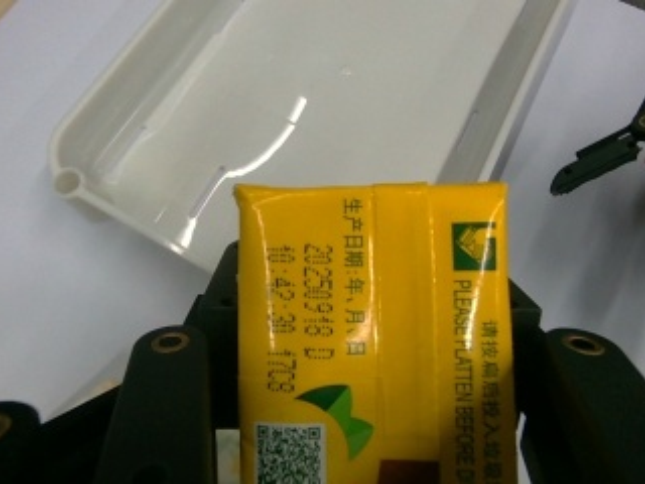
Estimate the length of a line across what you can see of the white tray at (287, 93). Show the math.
Actual size ≈ 24.2 cm
Edge pixels: (55, 135), (512, 135)
Size in the image = 512 - 55 = 457 px
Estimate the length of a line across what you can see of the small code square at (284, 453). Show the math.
Actual size ≈ 1.0 cm
Edge pixels: (256, 453), (323, 453)
Size in the image = 323 - 256 = 67 px
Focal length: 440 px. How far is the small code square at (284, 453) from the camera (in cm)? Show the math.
Depth = focal length * actual size / size in the image = 440 * 1.0 / 67 = 6.6 cm
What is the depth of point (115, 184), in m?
0.257
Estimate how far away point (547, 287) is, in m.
0.256
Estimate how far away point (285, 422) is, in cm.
6.6
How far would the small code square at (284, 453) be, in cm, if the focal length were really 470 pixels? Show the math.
Depth = focal length * actual size / size in the image = 470 * 1.0 / 67 = 7.0 cm
